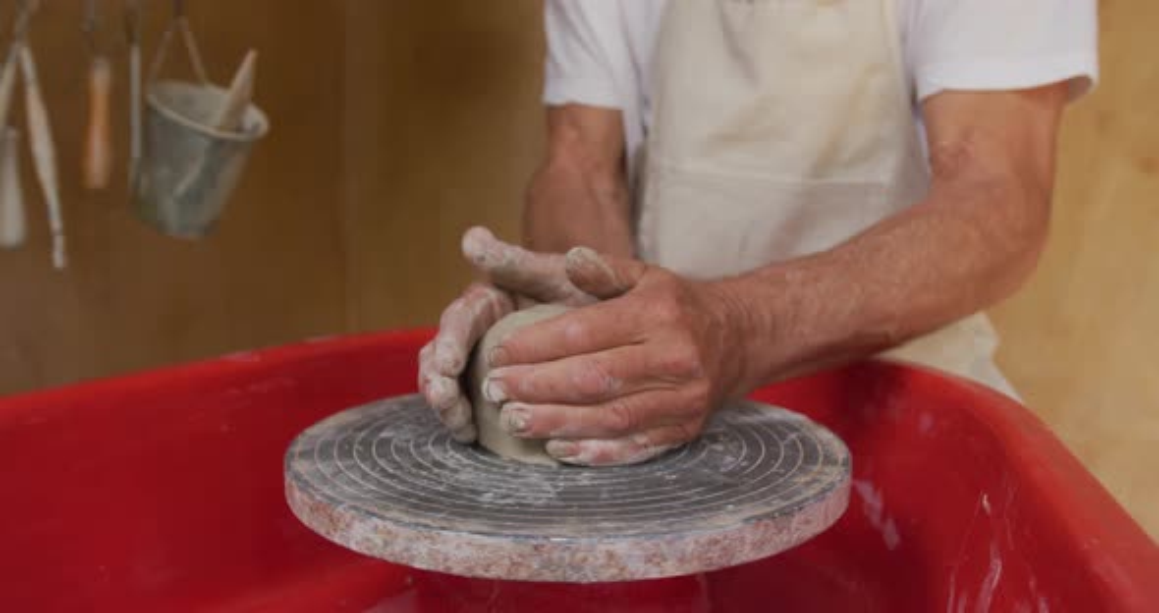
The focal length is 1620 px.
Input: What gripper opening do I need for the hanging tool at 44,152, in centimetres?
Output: Just about 2.2 centimetres.
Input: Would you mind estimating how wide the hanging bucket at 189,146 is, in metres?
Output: About 0.107 metres, judging by the image.
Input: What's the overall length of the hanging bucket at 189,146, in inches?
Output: 8.8 inches.
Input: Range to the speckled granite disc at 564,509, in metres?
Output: Somewhere near 0.947 metres.
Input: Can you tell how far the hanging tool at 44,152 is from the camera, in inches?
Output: The hanging tool at 44,152 sits about 58.7 inches away.
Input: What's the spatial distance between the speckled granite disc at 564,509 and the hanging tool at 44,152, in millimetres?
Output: About 775 millimetres.
